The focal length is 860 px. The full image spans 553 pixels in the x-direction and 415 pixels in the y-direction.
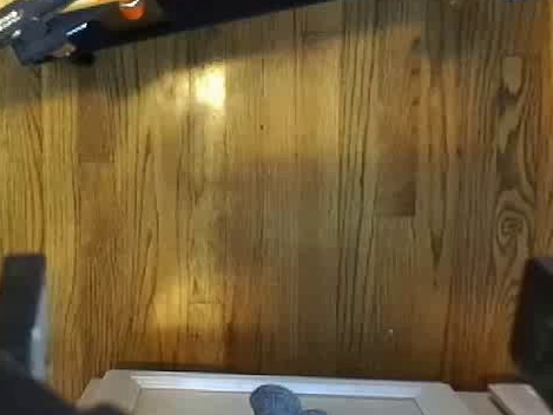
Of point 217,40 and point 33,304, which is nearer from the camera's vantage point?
point 33,304

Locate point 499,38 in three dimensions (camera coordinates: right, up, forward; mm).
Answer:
(321, 250, 1361)

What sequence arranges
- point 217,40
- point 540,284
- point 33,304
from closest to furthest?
point 33,304 → point 540,284 → point 217,40

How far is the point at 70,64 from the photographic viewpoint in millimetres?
1345

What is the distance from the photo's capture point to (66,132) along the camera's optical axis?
53.37 inches

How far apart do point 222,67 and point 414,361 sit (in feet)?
1.794

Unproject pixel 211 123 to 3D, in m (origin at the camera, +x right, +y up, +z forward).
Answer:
(-0.103, 0.132, 1.360)

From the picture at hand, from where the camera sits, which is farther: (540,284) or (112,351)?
(112,351)

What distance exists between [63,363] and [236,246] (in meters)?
0.348

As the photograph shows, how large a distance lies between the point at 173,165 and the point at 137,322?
263mm

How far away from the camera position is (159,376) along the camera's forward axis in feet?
4.071

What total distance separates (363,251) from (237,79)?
33.2 cm

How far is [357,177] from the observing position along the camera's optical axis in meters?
1.376

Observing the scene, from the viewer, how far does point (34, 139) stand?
1356 mm

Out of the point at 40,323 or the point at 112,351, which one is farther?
the point at 112,351

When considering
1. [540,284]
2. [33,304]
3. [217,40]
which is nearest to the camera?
[33,304]

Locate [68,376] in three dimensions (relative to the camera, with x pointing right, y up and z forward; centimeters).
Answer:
(-34.3, -28.1, 139.6)

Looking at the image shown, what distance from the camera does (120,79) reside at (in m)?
1.349

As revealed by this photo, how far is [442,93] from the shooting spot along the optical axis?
4.485ft

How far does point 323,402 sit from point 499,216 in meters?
0.424

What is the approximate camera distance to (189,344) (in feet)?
4.575

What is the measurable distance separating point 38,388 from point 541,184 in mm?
1345

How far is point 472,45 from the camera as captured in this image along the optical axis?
4.463 ft
